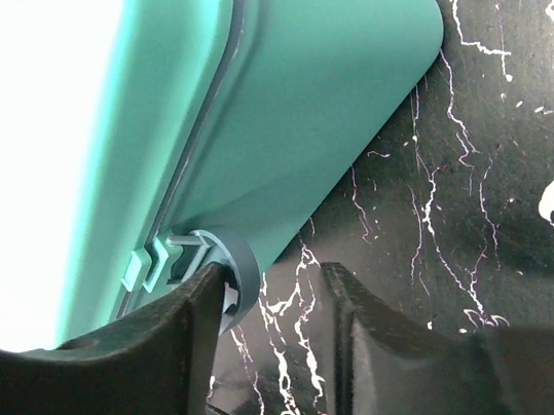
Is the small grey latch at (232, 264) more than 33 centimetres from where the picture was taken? Nope
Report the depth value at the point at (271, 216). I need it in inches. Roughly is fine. Somewhere near 8 inches.
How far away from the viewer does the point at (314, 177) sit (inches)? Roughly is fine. The point at (314, 177) sits about 8 inches away.
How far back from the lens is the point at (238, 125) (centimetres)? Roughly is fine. The camera is 12 centimetres from the point at (238, 125).
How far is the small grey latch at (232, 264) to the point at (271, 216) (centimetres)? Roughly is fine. The distance is about 6 centimetres.
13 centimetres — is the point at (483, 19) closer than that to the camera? Nope
